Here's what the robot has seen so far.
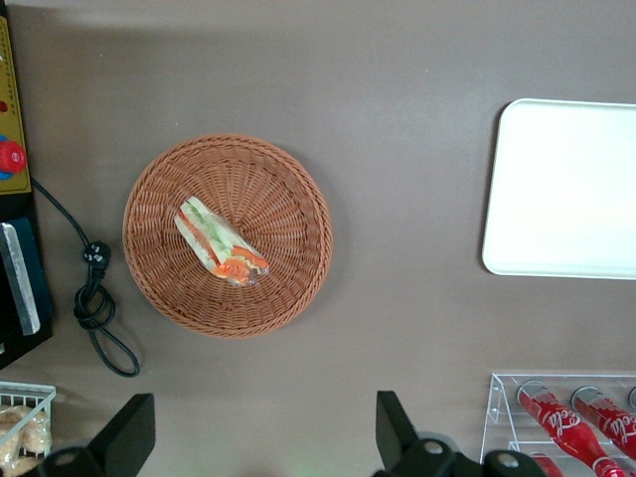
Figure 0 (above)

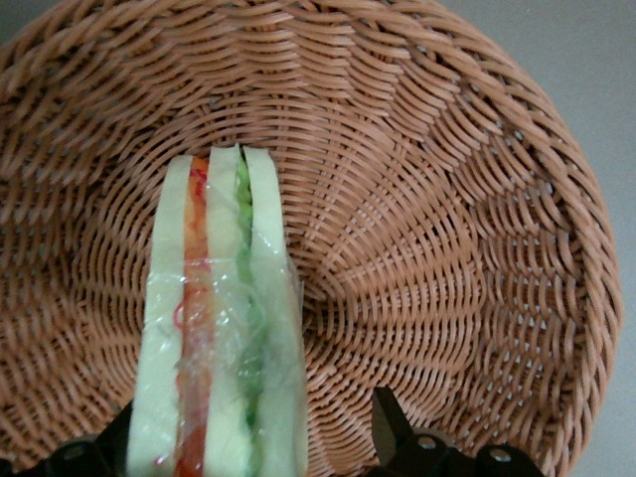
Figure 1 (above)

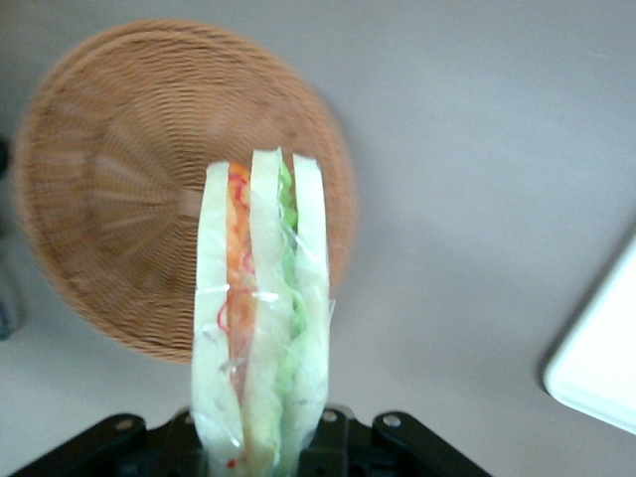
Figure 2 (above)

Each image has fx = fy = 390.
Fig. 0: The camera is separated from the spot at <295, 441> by 66.3cm.
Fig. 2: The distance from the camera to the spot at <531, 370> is 39.0cm.
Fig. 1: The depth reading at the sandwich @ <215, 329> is 12.5cm.
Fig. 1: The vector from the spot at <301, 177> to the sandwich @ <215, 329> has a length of 9.3cm.
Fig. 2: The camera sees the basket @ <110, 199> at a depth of 36.1cm.
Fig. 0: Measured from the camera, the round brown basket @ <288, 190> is 57.4cm away.
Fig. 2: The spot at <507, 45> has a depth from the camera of 32.4cm.
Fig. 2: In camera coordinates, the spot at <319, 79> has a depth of 34.1cm.
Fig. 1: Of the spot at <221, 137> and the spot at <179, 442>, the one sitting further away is the spot at <221, 137>.
